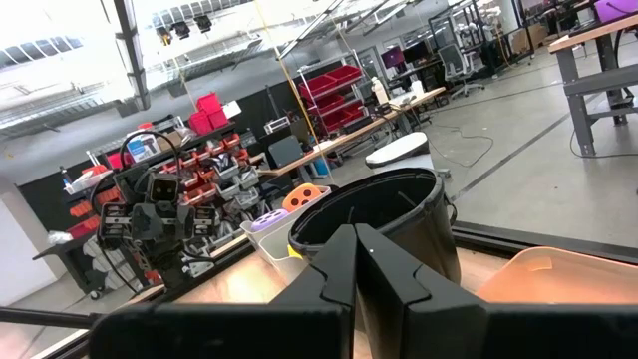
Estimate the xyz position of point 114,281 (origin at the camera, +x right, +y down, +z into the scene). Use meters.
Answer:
(-1.676, 0.808, 2.596)

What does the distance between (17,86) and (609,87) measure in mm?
5333

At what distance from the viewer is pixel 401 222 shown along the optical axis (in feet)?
0.901

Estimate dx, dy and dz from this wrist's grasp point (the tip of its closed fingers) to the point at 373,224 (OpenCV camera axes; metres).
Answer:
(0.061, 0.039, 0.327)

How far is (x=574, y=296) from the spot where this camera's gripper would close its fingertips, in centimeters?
26.2

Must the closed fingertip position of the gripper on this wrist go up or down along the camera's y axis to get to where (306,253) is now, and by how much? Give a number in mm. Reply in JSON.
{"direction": "down", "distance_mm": 50}

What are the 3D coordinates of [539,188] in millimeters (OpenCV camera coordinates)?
(1511, 45, 2197)

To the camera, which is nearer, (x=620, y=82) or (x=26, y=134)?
(x=620, y=82)

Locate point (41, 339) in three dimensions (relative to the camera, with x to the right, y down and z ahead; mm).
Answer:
(-2751, 1549, 3151)

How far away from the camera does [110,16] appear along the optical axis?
100.77 inches

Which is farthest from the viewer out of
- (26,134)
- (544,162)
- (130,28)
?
(26,134)

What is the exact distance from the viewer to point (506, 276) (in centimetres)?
27.6

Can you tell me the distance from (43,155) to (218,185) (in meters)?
3.370

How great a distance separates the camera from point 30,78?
346.9cm

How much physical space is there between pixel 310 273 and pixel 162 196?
581 mm

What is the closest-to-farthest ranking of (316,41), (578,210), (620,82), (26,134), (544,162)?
1. (578,210)
2. (620,82)
3. (544,162)
4. (26,134)
5. (316,41)

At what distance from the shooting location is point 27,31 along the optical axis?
120.06 inches

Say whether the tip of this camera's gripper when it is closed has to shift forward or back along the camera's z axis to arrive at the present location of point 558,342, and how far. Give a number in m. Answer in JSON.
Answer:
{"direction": "back", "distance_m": 0.075}

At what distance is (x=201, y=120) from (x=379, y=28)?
157.69 inches

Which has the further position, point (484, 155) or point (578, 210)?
point (484, 155)

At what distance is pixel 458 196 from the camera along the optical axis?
2.594m

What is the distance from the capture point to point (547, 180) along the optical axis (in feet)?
7.374

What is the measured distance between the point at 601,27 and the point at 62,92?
5.094 metres

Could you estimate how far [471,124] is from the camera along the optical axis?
4.282 m

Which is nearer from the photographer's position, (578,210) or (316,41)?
(578,210)

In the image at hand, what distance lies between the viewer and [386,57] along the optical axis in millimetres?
5186

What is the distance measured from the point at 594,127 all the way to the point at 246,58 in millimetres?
4221
